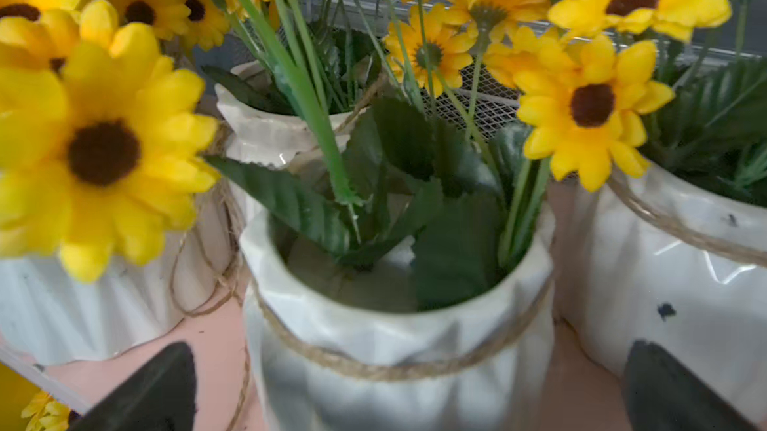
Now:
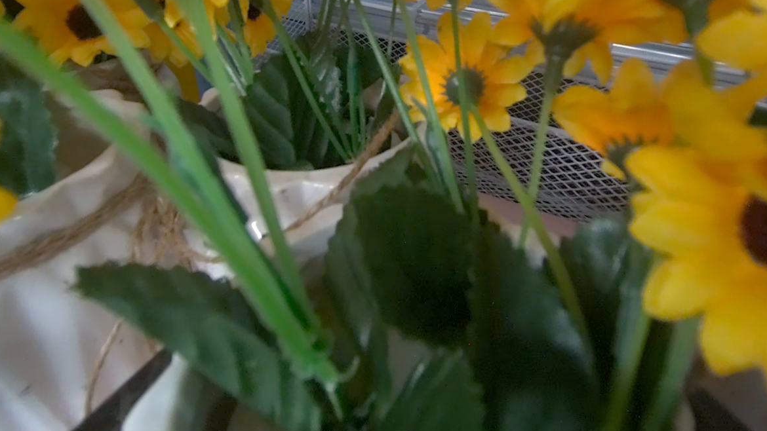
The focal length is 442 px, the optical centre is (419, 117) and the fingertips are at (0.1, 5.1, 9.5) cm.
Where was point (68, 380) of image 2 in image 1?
[149, 277]
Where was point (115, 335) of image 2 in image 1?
[182, 245]
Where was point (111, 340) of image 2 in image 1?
[180, 249]
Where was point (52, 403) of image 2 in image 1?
[139, 285]
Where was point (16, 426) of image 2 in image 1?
[115, 299]
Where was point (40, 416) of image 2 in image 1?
[131, 294]
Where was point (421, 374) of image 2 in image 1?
[408, 206]
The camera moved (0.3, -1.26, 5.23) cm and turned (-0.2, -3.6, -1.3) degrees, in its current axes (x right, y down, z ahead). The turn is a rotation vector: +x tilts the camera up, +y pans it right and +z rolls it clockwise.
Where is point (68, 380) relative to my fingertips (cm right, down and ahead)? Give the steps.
Same point in image 1: (149, 277)
Lens distortion: small
Corrected for the turn = (149, 277) rotated by (0.2, 3.6, 1.3) degrees = (183, 264)
Disparity in y = 264 − 380 = -116 px
Pixels from centre = 264 − 117 = 147 px
Depth = (focal length × move down − pixels from centre × move ahead) / disparity = (442 × (-1.26) − 147 × 5.23) / (-116) = (-556.92 − 768.81) / (-116) = -1325.73 / (-116) = 11.4 cm
Right of the camera ≈ -9.0 cm
Down from the camera ≈ 6.3 cm
Offset = (right, down, depth) − fingertips = (-9.0, 6.3, 11.4) − (0.1, 5.1, 9.5) = (-9.1, 1.2, 1.9) cm
Would the fingertips close on that exact spot? no
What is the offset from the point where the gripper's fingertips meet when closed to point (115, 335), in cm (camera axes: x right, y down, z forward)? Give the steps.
Same point in image 1: (182, 245)
Lens distortion: small
Corrected for the turn = (182, 245) rotated by (0.2, 3.6, 1.3) degrees = (214, 234)
Disparity in y = 234 − 335 = -101 px
Pixels from centre = 234 − 117 = 117 px
Depth = (focal length × move down − pixels from centre × move ahead) / disparity = (442 × (-1.26) − 117 × 5.23) / (-101) = (-556.92 − 611.91) / (-101) = -1168.83 / (-101) = 11.6 cm
Right of the camera ≈ -8.0 cm
Down from the camera ≈ 5.3 cm
Offset = (right, down, depth) − fingertips = (-8.0, 5.3, 11.6) − (0.1, 5.1, 9.5) = (-8.1, 0.2, 2.1) cm
Would the fingertips close on that exact spot? no
